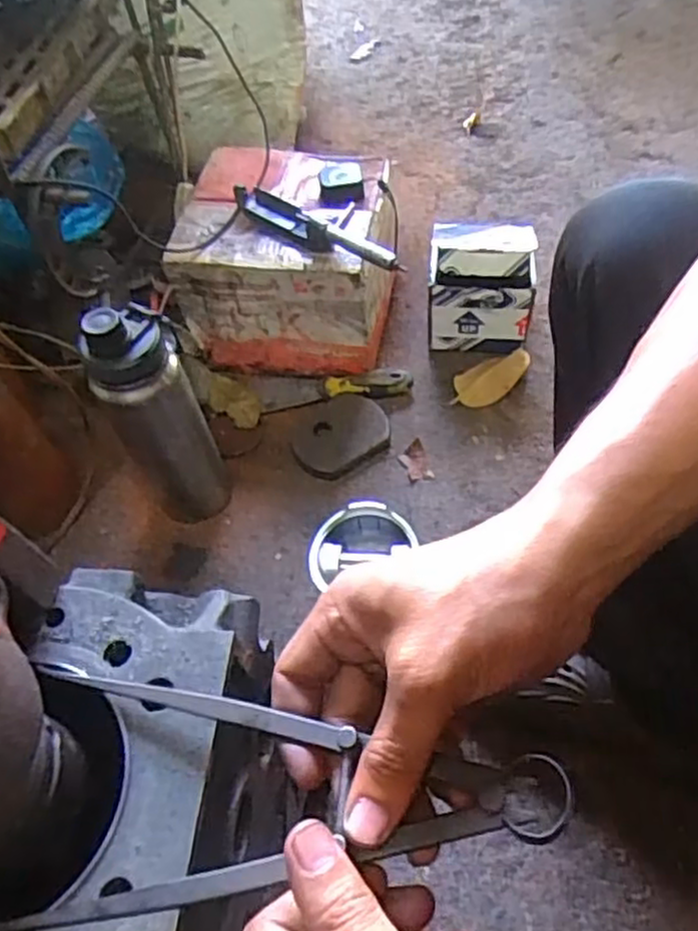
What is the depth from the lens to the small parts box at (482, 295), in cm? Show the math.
Opposite edges: (485, 223), (486, 351)
True span across the line of sight ≈ 15.7 cm
Span in the image = √((486 − 485)² + (351 − 223)²) = 128 px
Focal length ≈ 720 px
Depth = focal length × true span ÷ span in the image = 720 × 15.7 ÷ 128 = 88.3 cm
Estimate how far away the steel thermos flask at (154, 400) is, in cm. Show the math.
Opposite edges: (107, 306), (196, 519)
True span across the line of sight ≈ 22.2 cm
Span in the image = √((196 − 107)² + (519 − 306)²) = 231 px
Depth = focal length × true span ÷ span in the image = 720 × 22.2 ÷ 231 = 69.2 cm
